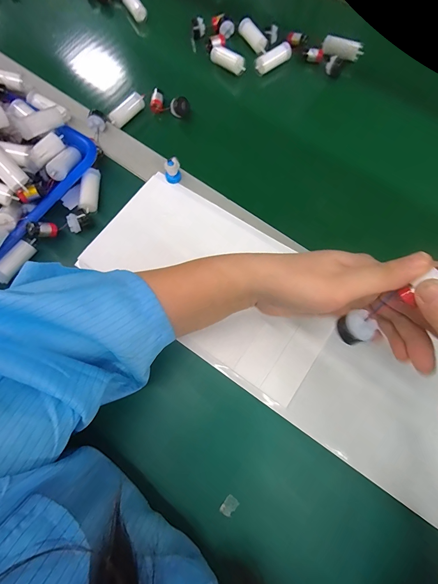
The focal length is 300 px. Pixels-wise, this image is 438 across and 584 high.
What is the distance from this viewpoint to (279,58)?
42.4cm

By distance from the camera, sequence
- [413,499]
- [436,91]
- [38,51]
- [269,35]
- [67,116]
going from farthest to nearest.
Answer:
[38,51] → [436,91] → [269,35] → [67,116] → [413,499]

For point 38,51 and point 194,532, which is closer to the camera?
point 194,532

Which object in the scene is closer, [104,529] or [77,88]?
[104,529]

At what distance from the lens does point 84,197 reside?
34.2 cm

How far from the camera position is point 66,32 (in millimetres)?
1027

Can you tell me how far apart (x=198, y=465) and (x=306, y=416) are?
13.8 cm

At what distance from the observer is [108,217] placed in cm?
35.3

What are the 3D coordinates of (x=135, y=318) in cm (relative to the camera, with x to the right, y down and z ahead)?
(-6.2, 2.0, 22.5)

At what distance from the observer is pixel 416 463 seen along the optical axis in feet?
0.84

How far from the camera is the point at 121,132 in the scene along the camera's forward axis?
391mm

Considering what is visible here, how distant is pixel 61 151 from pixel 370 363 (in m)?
0.41

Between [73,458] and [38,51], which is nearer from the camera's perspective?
[73,458]

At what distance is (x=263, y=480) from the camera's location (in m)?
0.32

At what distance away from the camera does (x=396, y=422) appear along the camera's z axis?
27.5cm

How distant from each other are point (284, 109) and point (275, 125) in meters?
0.03

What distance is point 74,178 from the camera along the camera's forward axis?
34.4 cm

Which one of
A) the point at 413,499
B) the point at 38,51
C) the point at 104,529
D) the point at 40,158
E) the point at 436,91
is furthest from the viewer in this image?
the point at 38,51

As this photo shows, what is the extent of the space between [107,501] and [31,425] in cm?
7.8

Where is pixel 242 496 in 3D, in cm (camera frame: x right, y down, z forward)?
(2.4, 21.2, 31.3)

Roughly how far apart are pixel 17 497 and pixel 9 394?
0.06 meters

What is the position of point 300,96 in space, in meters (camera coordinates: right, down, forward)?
(0.125, -0.298, 0.460)

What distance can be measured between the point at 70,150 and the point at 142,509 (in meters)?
0.37
